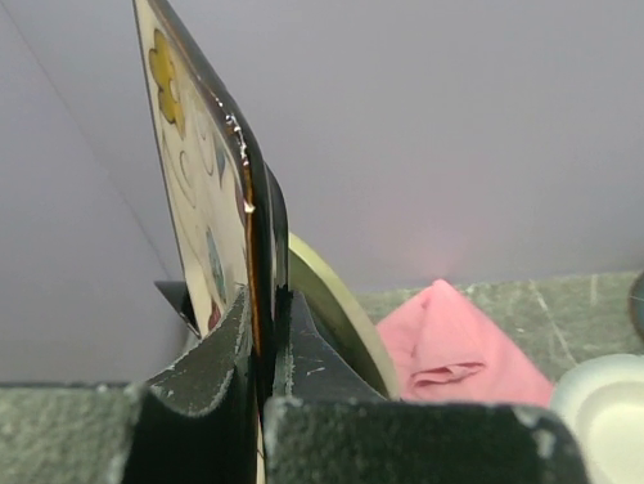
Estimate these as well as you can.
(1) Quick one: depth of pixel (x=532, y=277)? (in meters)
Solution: 0.801m.
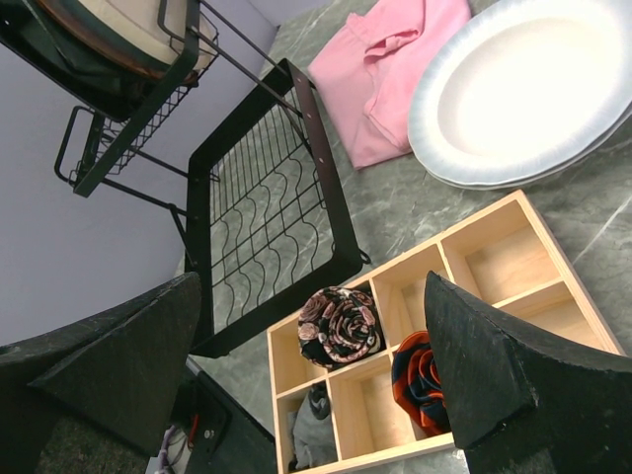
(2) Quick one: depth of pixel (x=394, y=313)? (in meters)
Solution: 0.372m.
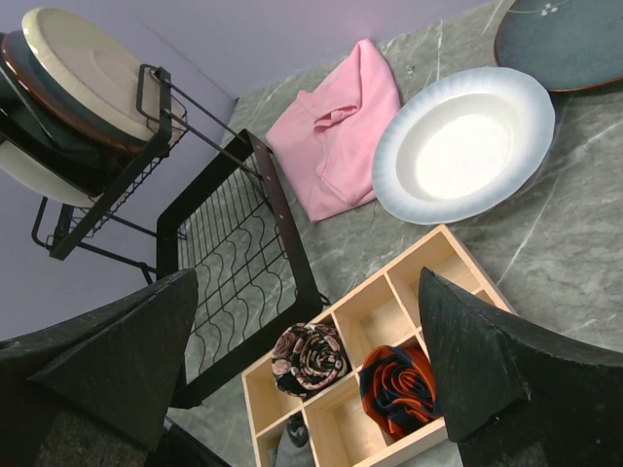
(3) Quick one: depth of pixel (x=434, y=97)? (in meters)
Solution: 0.484m.
